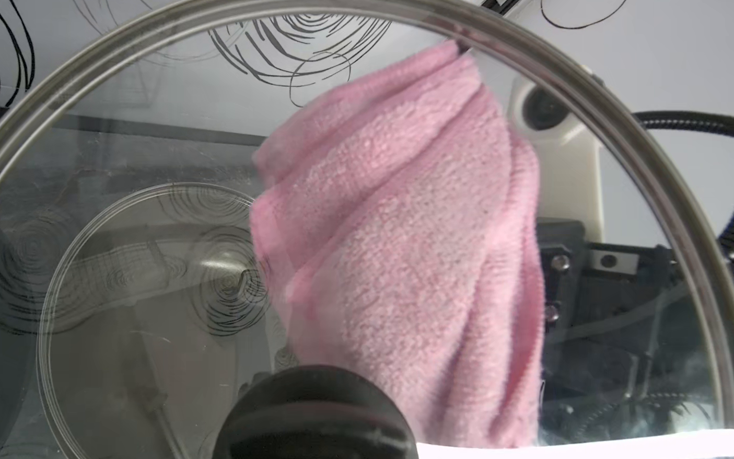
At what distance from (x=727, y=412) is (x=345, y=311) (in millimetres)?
140

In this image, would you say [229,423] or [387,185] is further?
[387,185]

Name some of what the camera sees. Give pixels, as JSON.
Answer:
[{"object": "glass", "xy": [405, 261]}]

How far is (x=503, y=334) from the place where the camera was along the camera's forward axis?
0.402ft

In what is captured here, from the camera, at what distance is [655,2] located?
56.7 cm

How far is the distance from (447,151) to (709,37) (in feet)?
2.015

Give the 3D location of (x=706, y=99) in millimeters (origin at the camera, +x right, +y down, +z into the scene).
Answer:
(440, -158, 545)

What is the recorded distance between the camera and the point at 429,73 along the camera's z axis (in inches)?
5.35

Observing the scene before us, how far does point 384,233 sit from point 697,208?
0.351ft

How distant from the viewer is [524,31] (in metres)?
0.136

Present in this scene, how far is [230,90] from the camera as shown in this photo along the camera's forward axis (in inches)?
21.44

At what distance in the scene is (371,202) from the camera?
0.399 ft

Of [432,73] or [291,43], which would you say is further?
[291,43]

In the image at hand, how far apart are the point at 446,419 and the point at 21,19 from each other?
0.511 metres

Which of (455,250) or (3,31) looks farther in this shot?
(3,31)

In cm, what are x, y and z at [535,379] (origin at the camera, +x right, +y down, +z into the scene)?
(5.6, 4.8, 12.6)

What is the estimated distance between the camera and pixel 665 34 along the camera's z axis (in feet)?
1.849

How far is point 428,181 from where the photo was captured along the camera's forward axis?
0.402 feet
